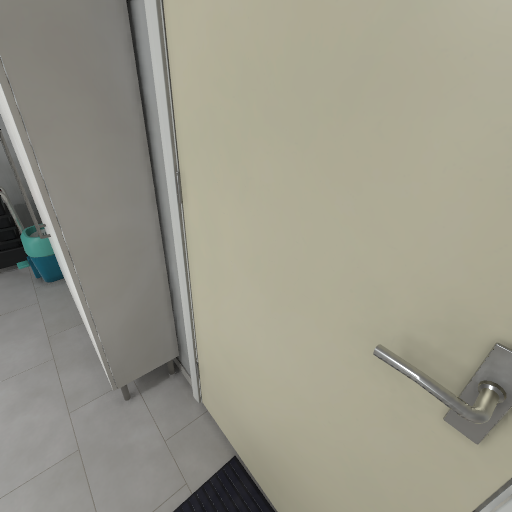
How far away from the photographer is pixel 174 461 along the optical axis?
1191mm

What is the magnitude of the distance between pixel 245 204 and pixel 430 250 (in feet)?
1.164

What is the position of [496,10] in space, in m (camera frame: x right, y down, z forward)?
(0.199, -0.203, 0.232)

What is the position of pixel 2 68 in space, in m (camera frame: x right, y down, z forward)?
(-0.591, -0.437, 0.655)

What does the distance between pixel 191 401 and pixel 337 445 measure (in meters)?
1.016

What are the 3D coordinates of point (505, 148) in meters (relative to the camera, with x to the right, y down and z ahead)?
(0.226, -0.097, 0.254)

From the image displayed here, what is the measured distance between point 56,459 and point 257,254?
4.365 ft

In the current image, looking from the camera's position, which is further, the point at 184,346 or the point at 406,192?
the point at 184,346

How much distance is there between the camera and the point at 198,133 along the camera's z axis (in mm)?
638

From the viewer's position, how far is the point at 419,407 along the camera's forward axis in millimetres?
409

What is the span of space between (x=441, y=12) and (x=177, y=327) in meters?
1.371

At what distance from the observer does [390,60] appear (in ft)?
0.991

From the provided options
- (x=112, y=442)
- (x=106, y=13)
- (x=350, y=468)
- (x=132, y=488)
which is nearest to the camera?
(x=350, y=468)

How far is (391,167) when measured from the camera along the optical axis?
0.336 m

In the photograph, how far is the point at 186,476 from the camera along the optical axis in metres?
1.147

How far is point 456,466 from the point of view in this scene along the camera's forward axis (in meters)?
0.392

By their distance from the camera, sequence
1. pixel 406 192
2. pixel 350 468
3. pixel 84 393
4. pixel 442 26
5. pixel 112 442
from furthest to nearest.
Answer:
pixel 84 393
pixel 112 442
pixel 350 468
pixel 406 192
pixel 442 26

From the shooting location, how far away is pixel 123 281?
108.5 cm

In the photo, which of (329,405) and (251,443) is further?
(251,443)

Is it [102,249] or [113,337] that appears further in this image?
[113,337]

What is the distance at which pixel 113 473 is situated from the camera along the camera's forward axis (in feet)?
3.758

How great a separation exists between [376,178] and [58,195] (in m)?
0.880

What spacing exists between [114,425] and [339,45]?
1.609m
